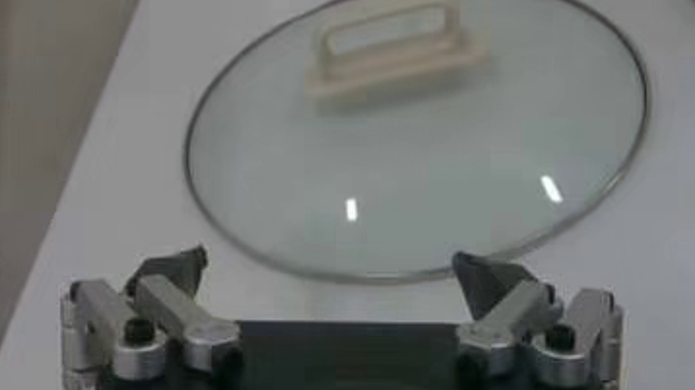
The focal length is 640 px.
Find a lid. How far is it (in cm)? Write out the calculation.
Position in the image: (418, 127)
Endpoints: (186, 152), (647, 106)
Span in the image = √((647 - 186)² + (152 - 106)²) = 463 px
Real span ≈ 27.3 cm
Distance from the camera = focal length · real span / span in the image = 640 · 27.3 / 463 = 37.7 cm
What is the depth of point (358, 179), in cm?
35.6
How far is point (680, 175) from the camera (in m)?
0.304
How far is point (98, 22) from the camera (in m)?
0.767
